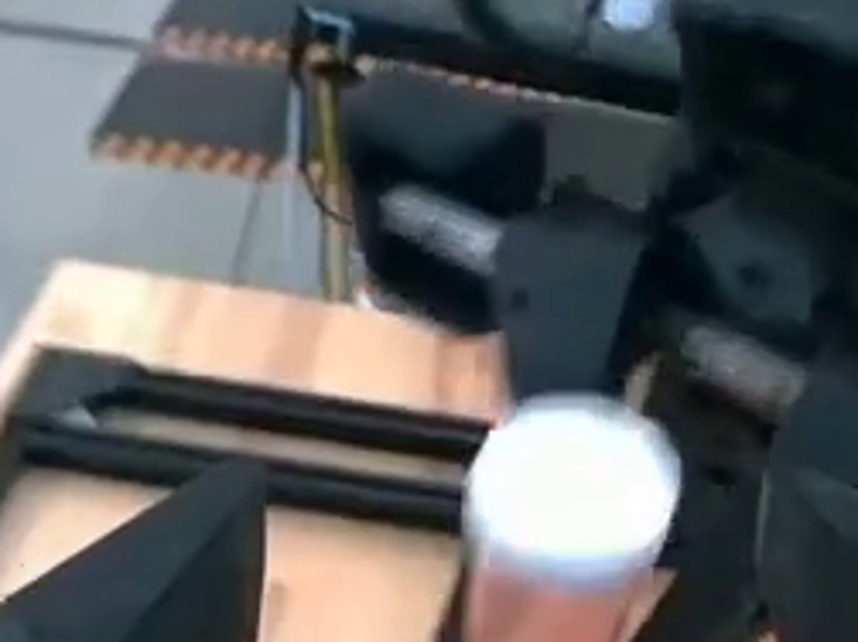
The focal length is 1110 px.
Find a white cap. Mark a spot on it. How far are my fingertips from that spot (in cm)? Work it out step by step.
Where the fingertips would meet: pixel (519, 511), depth ≈ 11.0 cm
White cap: pixel (579, 462), depth ≈ 14.2 cm
Forward = object depth − fingertip depth = 14.2 − 11.0 = 3.2 cm
Right of the fingertips ≈ 1.1 cm
Down from the fingertips ≈ 0.0 cm
Total distance = √(forward² + right² + down²) = √(3.2² + 1.1² + 0.0²) = 3.4 cm
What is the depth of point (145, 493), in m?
0.59
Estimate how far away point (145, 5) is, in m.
2.95
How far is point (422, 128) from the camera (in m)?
0.22
